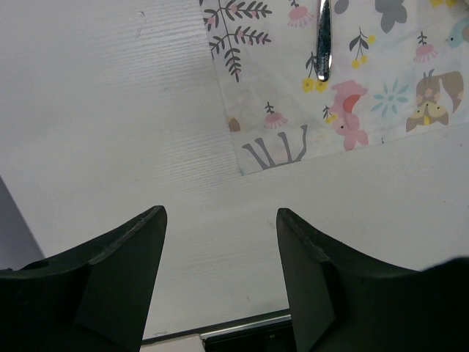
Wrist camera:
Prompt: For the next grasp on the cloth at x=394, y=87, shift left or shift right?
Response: Right, judging by the image.

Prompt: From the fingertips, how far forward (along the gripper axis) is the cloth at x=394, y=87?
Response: I'd say 0.184 m.

